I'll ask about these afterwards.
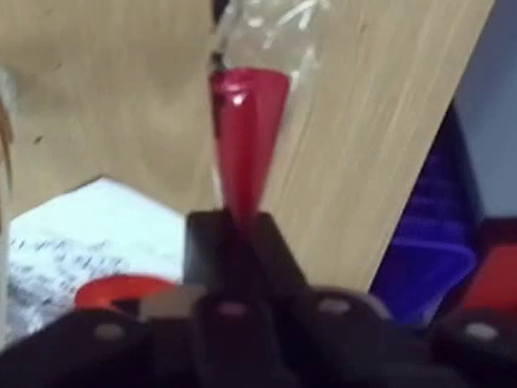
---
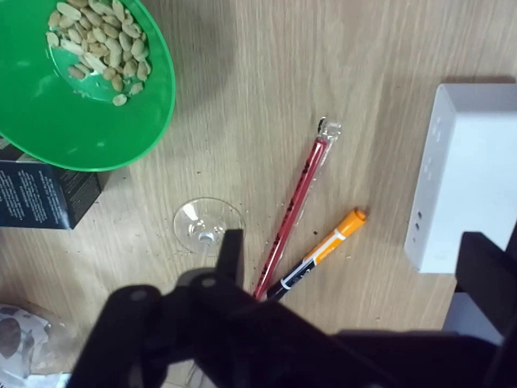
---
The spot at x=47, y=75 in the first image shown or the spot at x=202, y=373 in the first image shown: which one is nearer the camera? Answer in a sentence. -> Pretty sure it's the spot at x=202, y=373 in the first image shown.
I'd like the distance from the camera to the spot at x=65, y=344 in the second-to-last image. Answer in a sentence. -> It's roughly 11.4cm from the lens.
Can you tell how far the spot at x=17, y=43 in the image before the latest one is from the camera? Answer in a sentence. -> The camera is 47.6cm from the spot at x=17, y=43 in the image before the latest one.
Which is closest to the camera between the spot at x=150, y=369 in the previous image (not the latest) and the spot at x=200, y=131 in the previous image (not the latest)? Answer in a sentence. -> That would be the spot at x=150, y=369 in the previous image (not the latest).
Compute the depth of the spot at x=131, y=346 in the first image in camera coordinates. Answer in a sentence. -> The depth is 11.7cm.
